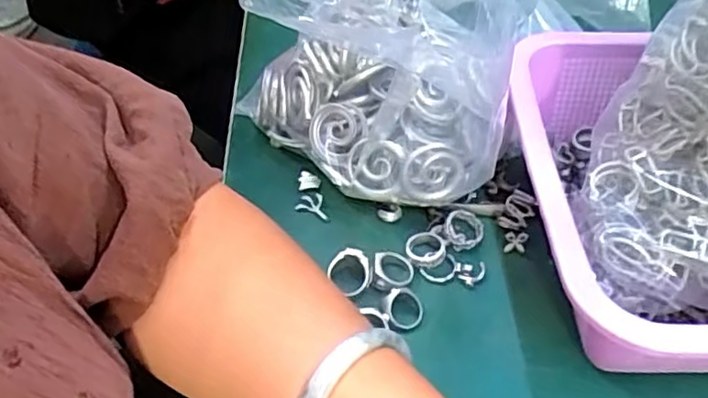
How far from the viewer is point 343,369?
26.2 cm

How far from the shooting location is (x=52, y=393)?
21.5 centimetres

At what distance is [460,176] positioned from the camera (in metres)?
0.380

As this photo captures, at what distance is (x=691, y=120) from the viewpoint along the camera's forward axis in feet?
0.996

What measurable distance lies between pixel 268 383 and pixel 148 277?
6.8 cm

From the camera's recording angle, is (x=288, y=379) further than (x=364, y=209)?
No

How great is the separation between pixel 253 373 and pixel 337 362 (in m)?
0.041

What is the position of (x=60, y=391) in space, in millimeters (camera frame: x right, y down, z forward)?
(-100, 65, 219)

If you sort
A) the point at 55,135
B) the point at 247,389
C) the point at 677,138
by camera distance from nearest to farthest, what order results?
the point at 55,135, the point at 247,389, the point at 677,138

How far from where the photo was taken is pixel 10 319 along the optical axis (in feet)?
0.699

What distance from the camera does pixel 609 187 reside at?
32.7cm

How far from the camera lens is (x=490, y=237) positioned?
0.391 m

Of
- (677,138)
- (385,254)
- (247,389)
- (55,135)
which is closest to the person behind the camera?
(55,135)

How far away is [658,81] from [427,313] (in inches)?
6.53

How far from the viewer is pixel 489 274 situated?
0.375 m

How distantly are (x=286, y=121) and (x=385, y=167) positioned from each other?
73 millimetres

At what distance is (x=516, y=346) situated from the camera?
0.341 metres

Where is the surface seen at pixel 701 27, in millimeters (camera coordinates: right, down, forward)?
(155, -76, 288)

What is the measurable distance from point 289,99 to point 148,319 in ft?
0.590

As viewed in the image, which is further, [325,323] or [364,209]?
[364,209]

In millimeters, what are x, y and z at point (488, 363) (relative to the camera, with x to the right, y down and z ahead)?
(70, 86, 336)

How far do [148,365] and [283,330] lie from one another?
7.5 cm

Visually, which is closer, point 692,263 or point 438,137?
point 692,263
